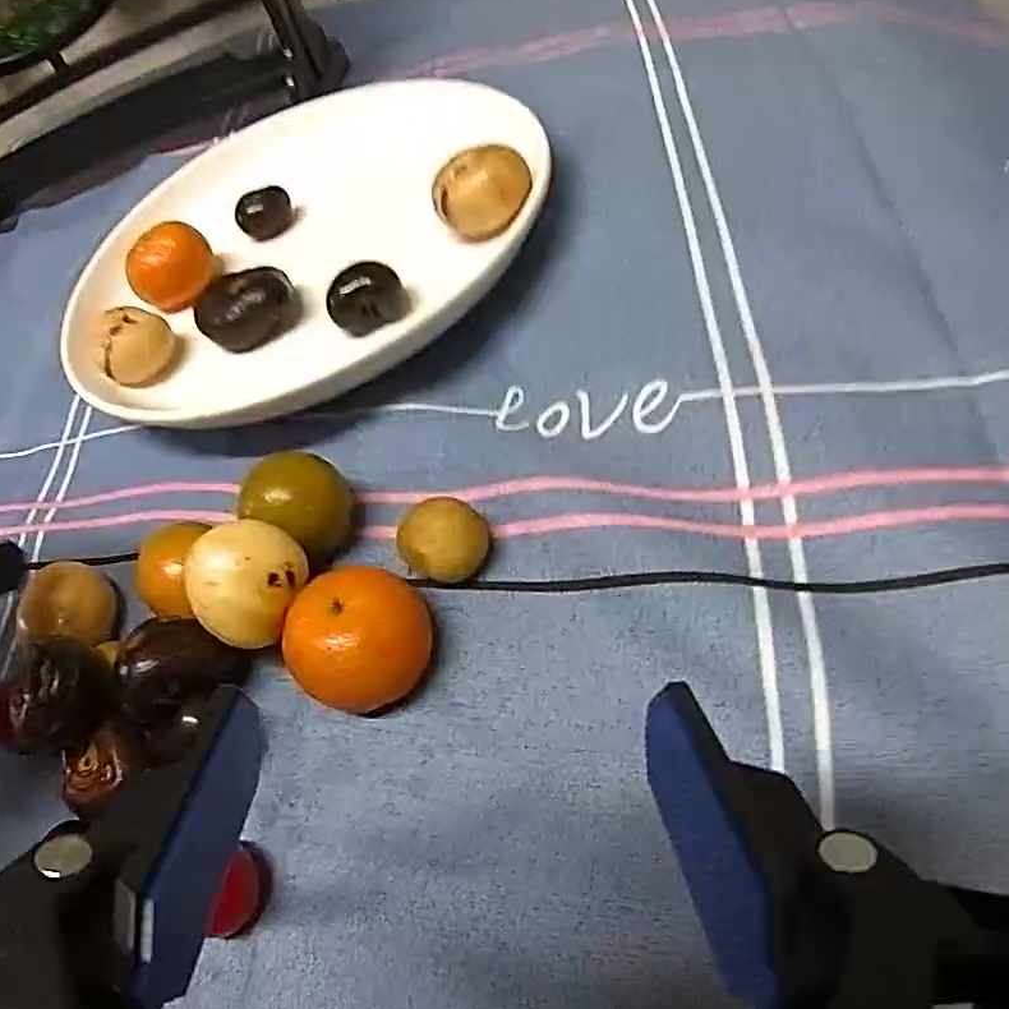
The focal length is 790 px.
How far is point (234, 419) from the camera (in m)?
0.294
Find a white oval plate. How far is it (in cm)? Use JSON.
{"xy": [356, 159], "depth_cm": 41.0}
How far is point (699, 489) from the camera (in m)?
0.240
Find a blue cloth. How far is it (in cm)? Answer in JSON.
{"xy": [833, 252], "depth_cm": 27.2}
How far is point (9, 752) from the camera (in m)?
0.266
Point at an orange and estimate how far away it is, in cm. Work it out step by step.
Location: (356, 632)
Opposite edges: (282, 639), (432, 639)
Size in pixels = 432 − 282 = 150 px
Physical size ≈ 4.4 cm
Distance from the camera = focal length × physical size ÷ size in pixels = 790 × 4.4 ÷ 150 = 23.2 cm
